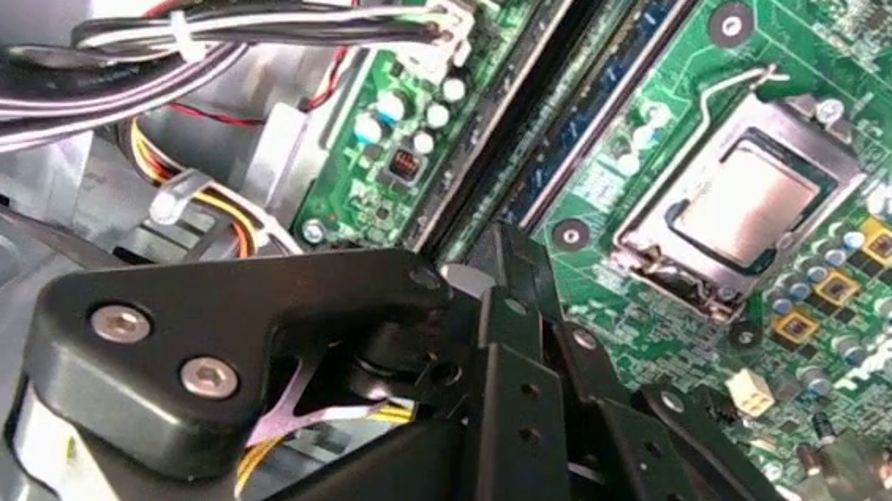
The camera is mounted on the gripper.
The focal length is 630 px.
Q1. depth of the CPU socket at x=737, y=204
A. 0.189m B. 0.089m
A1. A. 0.189m

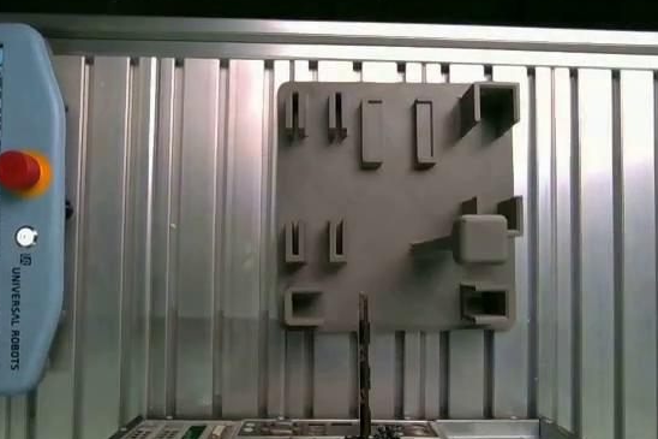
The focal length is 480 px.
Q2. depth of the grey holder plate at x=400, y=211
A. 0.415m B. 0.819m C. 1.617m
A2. A. 0.415m

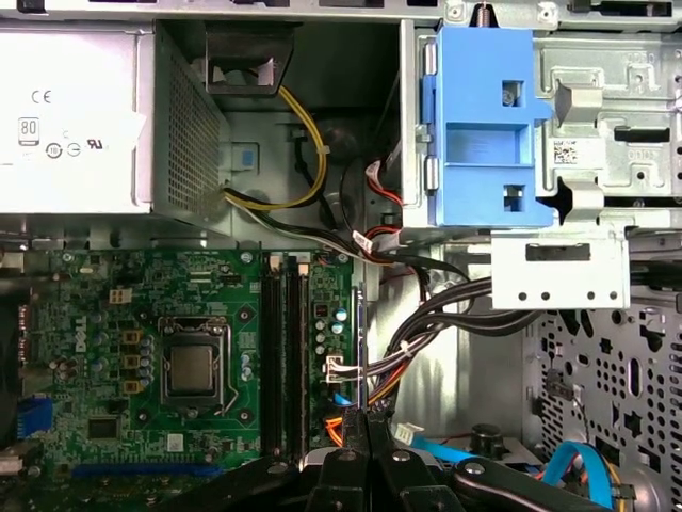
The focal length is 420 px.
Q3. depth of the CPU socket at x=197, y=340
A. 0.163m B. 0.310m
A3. B. 0.310m

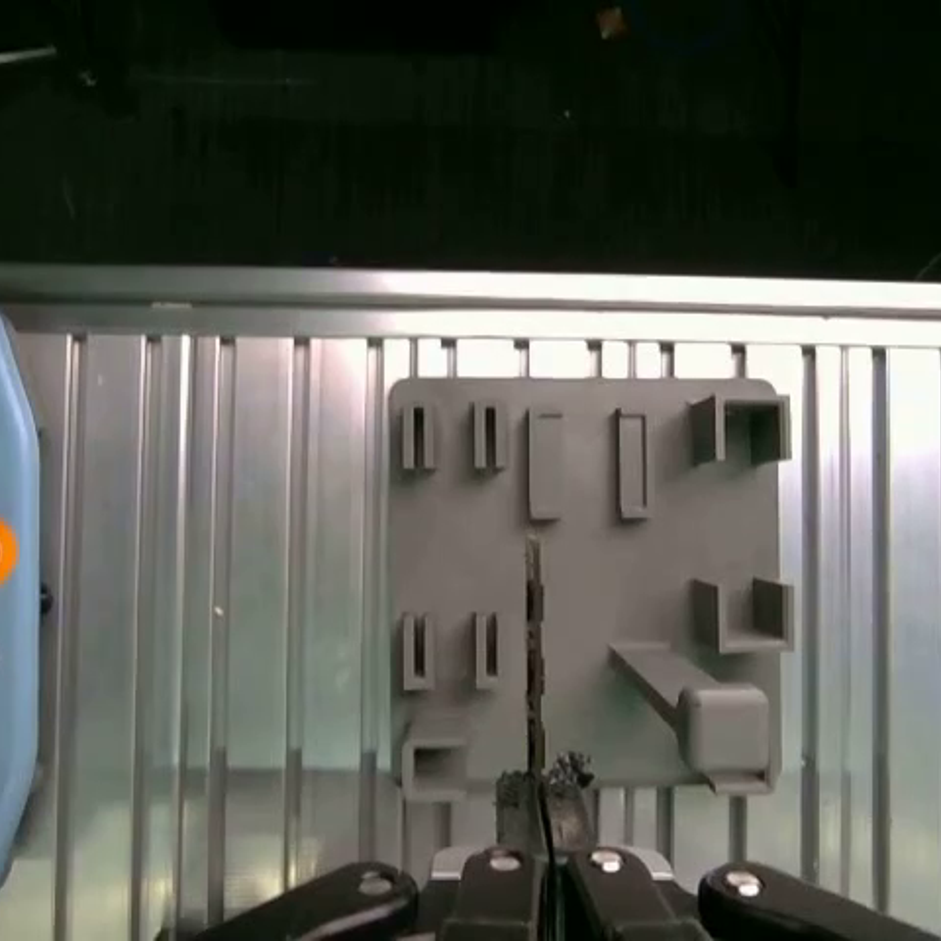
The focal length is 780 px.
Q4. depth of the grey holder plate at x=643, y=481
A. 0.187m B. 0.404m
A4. B. 0.404m

